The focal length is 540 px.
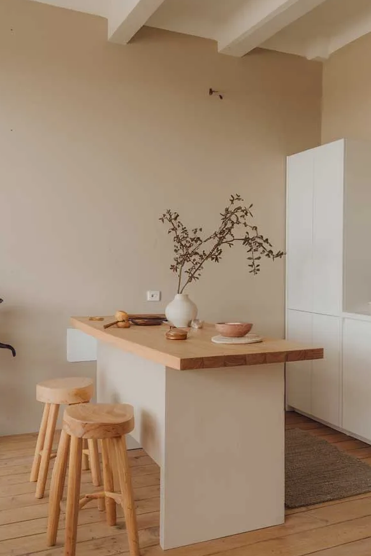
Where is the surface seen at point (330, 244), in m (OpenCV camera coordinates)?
(1.04, -0.24, 3.87)

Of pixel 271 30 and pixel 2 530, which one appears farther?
pixel 271 30

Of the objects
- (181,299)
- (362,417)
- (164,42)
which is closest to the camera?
(181,299)

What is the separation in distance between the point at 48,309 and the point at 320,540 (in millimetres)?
2375

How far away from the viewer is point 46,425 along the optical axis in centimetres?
286

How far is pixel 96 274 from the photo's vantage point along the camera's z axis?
4005 millimetres

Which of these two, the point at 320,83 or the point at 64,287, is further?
the point at 320,83

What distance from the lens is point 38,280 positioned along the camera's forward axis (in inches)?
152

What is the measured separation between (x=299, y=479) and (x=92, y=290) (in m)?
1.94

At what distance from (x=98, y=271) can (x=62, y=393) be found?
4.74 feet

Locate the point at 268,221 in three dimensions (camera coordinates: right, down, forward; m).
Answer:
(0.69, -0.47, 4.51)

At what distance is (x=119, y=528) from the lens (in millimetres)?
2416

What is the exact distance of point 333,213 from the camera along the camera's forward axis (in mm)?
3827

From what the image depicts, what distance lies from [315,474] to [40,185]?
8.49 feet

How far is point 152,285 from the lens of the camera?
13.6 feet

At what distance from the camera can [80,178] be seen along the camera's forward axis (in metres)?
3.94

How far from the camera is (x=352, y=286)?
3.75m

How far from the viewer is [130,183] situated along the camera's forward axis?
4077 mm

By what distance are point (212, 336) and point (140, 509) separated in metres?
0.87

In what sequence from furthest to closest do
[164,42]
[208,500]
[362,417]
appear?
[164,42] → [362,417] → [208,500]

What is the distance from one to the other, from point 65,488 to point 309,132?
3.46 meters

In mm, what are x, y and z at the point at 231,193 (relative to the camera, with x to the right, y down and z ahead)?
(371, -690, 4402)

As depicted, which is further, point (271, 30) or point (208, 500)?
point (271, 30)
